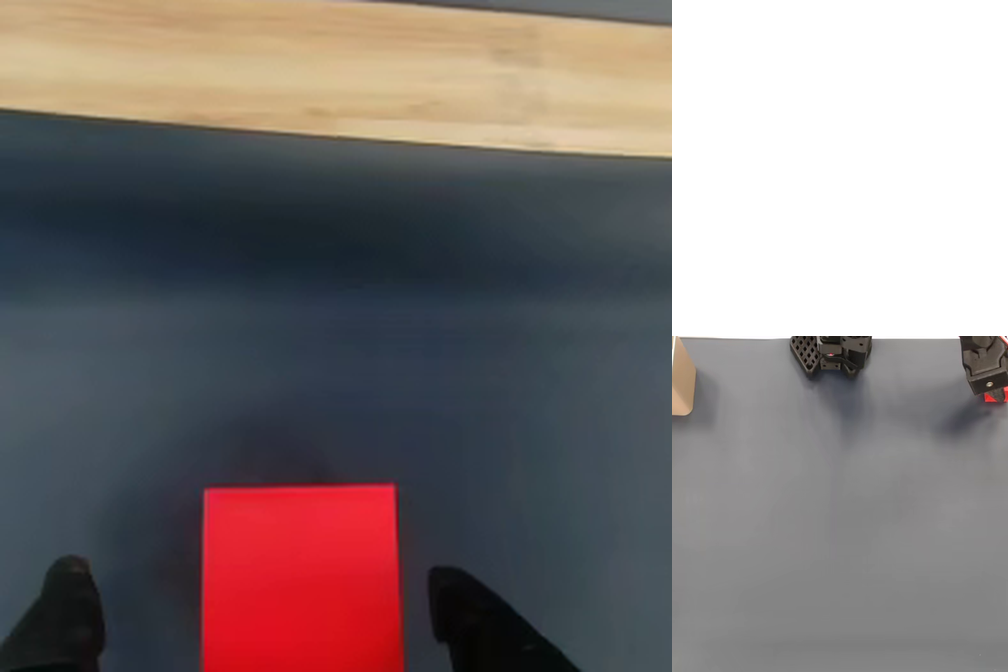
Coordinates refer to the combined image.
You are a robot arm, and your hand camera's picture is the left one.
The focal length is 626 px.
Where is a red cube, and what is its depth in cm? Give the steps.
Location: (300, 586)
Opposite edges: (200, 591), (399, 591)
Span in pixels = 399 - 200 = 199 px
Actual span ≈ 3.0 cm
Distance from the camera = focal length · actual span / span in pixels = 626 · 3.0 / 199 = 9.4 cm
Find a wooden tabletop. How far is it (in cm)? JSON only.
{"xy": [543, 70], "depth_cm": 109.8}
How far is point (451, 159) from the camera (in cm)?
15.2
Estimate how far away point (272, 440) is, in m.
0.130
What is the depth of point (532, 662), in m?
0.092
